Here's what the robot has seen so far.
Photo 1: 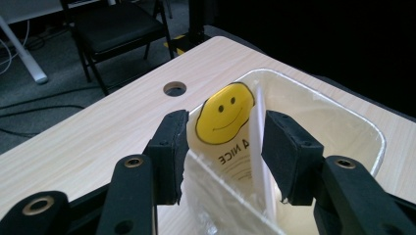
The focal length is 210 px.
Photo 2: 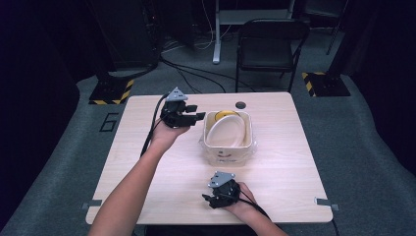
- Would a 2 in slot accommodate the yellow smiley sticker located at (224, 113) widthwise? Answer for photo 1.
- No
